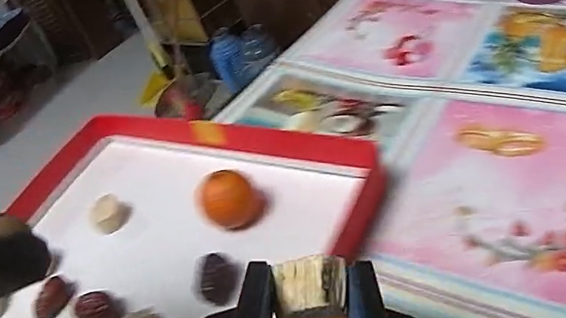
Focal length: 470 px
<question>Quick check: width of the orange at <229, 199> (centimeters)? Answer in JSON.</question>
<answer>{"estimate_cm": 3.1}</answer>
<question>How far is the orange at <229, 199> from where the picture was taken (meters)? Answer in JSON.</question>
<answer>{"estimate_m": 0.246}</answer>
